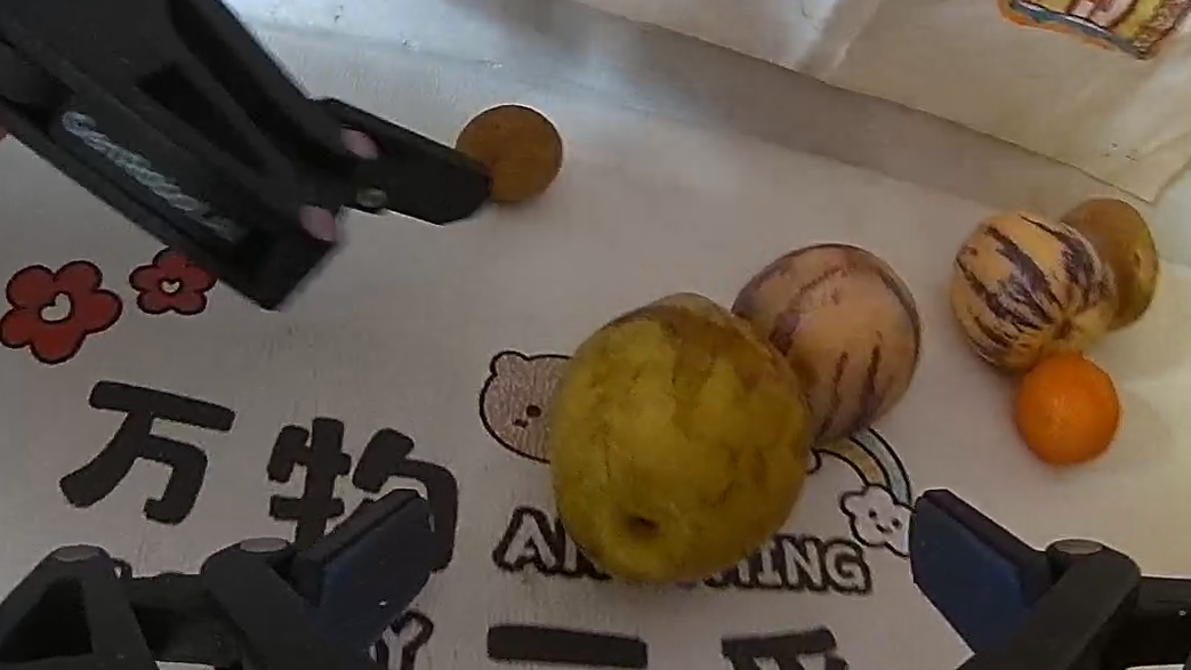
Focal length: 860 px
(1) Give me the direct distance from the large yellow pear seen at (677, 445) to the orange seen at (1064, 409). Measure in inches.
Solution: 5.7 in or so.
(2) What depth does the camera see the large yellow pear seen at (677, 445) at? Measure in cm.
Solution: Estimated at 14.1 cm.
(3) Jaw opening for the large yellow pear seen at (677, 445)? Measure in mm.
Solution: Best guess: 49 mm.
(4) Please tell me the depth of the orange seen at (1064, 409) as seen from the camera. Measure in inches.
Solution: Around 9.0 in.
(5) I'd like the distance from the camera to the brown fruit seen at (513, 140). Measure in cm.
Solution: The depth is 22.7 cm.
